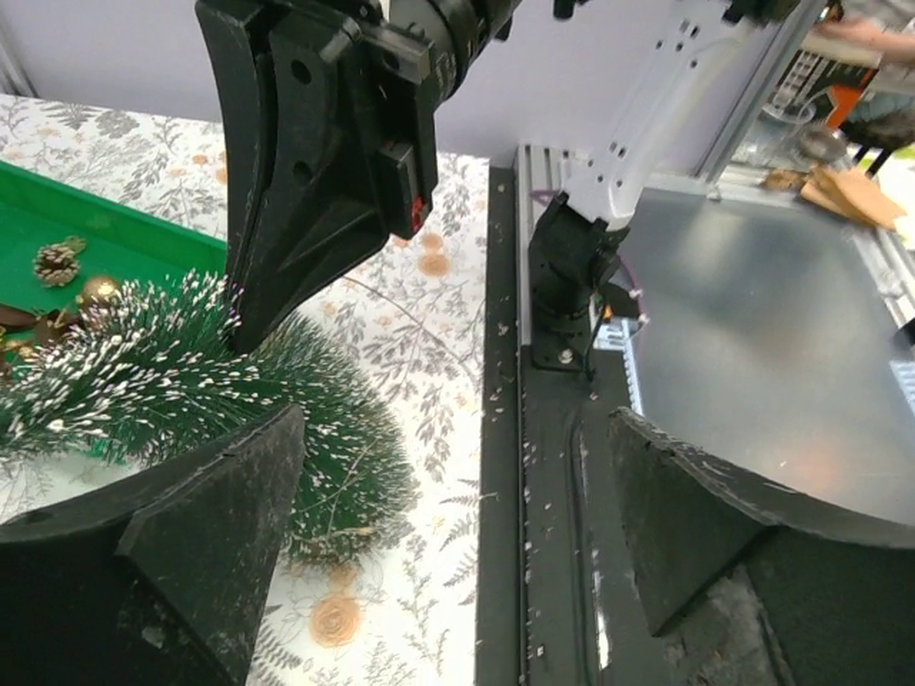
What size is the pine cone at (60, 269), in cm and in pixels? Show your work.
True size ≈ 4.9 cm
Endpoints: (60, 242), (60, 286)
Size in pixels = 286 − 242 = 44 px
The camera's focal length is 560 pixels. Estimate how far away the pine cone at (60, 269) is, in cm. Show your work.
Distance from the camera = focal length × true size ÷ size in pixels = 560 × 4.9 ÷ 44 = 62.4 cm
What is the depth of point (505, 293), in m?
0.68
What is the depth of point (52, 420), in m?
0.13
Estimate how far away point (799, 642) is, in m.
0.07
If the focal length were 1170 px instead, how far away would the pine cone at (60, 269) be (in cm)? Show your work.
Distance from the camera = focal length × true size ÷ size in pixels = 1170 × 4.9 ÷ 44 = 130.3 cm
